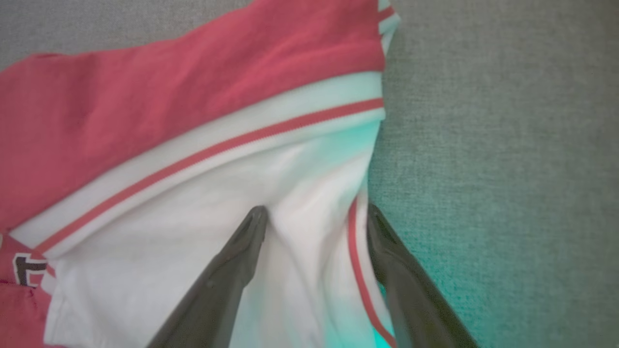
Operator: How far from the camera would you say the point at (300, 220) is in inches?
Robot: approximately 3.7 in
Operator: What's the range from the camera to the point at (523, 245) in inches?
Robot: approximately 3.5 in
Operator: Any idea how far the point at (300, 220) is from the point at (161, 248) in inches?
Robot: approximately 2.5 in
Operator: What is the true 3D distance from the point at (523, 245) to the point at (302, 204) in inches?
Robot: approximately 3.5 in
Operator: Please report the distance between the lens and the point at (161, 248). Measure in inches.
Robot: approximately 4.0 in
Operator: What's the range from the camera to the point at (210, 224) in inches?
Robot: approximately 4.0 in
Operator: what depth is the point at (516, 40) at
Measure in inches.
Robot: approximately 3.8 in
Operator: Say how far the point at (516, 40) is from the point at (169, 211). Measure in inches.
Robot: approximately 6.5 in
